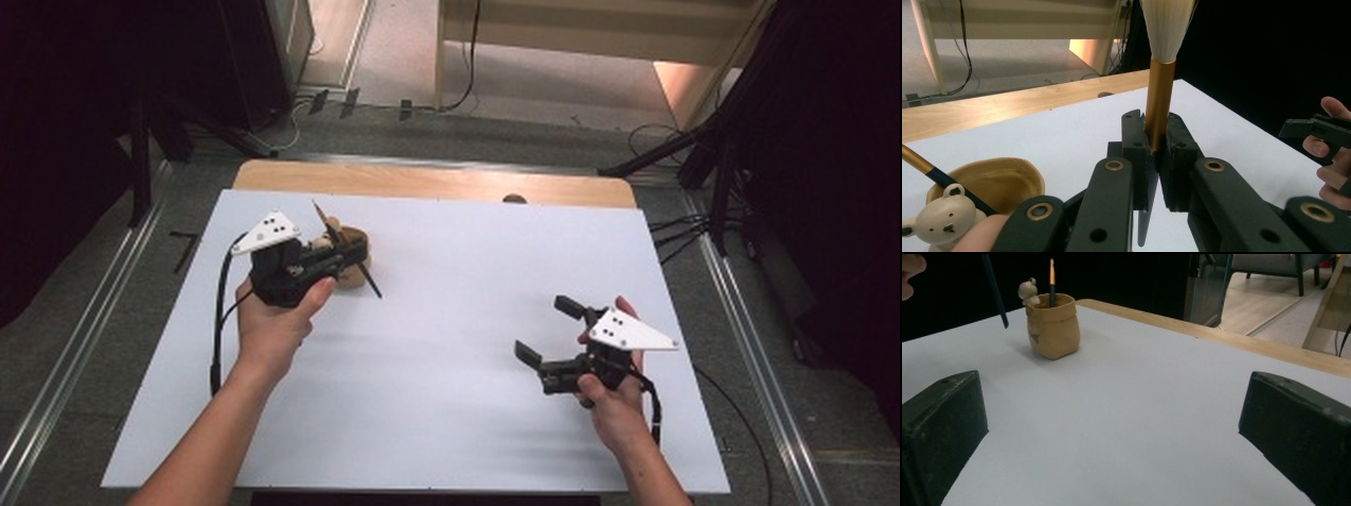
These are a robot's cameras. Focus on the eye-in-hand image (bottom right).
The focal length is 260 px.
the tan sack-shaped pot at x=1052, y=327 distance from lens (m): 0.35
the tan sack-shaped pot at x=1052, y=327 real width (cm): 7
